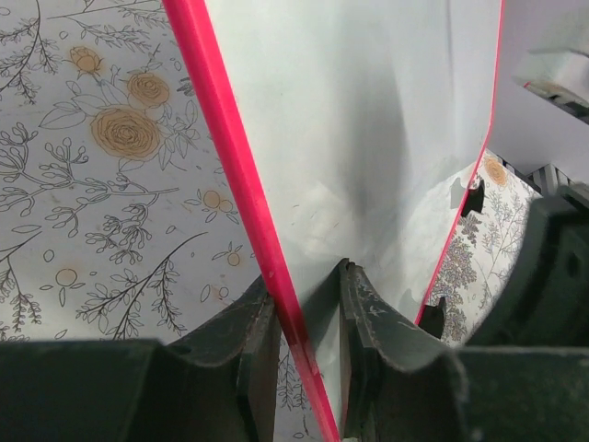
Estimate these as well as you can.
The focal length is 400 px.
How far off is the point at 436,296 from whoever took this picture, in millimeters? No need to be exact.
Approx. 325 mm
How far off is the point at 172,78 from whoever took this picture, in millimeters? No need to be exact.
Approx. 287 mm
How far off is the point at 318,80 from whoever took this picture, in millimeters? No need to be exact.
Approx. 109 mm
How far off is the point at 249,309 from whoever took this picture, in millimeters? No need to be exact.
Approx. 101 mm
How far off is the point at 242,70 from whoever took this picture, in millimeters? No need to be exact.
Approx. 83 mm
How far off is the point at 386,327 from whoever took this picture, in millimeters? No need to be exact.
Approx. 89 mm
